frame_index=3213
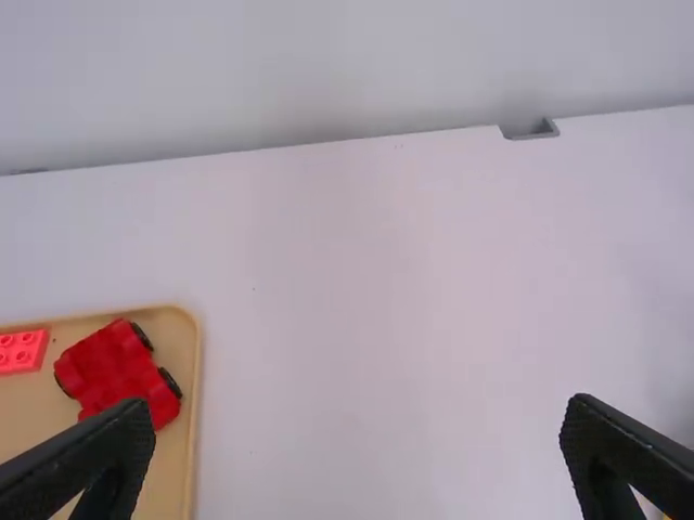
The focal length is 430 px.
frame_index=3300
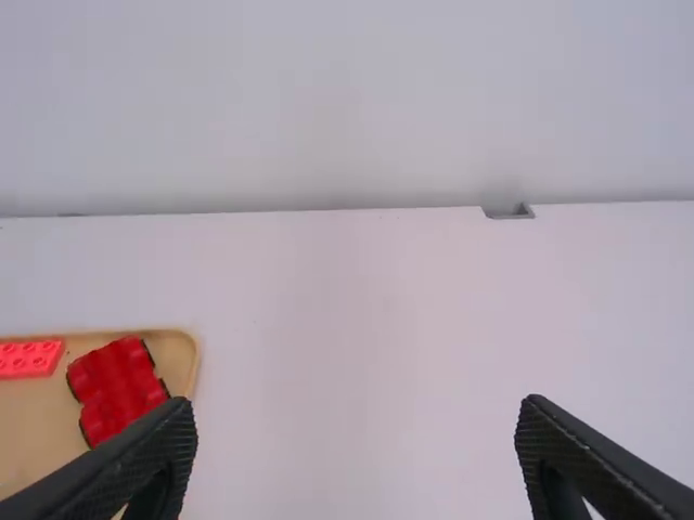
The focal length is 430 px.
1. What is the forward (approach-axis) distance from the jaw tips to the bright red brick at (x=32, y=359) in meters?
approximately 0.219 metres
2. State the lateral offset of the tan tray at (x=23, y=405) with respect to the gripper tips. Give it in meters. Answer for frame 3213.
left 0.246 metres
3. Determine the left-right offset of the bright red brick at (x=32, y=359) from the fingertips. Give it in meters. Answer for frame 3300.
left 0.281 metres
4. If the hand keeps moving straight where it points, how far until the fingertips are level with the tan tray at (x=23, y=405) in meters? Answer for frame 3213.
approximately 0.162 metres
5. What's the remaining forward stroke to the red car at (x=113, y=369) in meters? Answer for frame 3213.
approximately 0.164 metres
